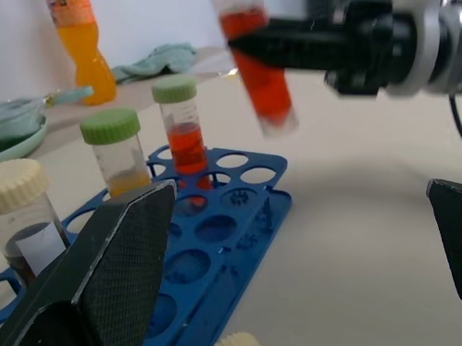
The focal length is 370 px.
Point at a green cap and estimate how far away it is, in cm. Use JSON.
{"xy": [114, 126], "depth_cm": 20.8}
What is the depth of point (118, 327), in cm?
6.5
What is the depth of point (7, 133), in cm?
46.3
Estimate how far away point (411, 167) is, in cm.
36.1
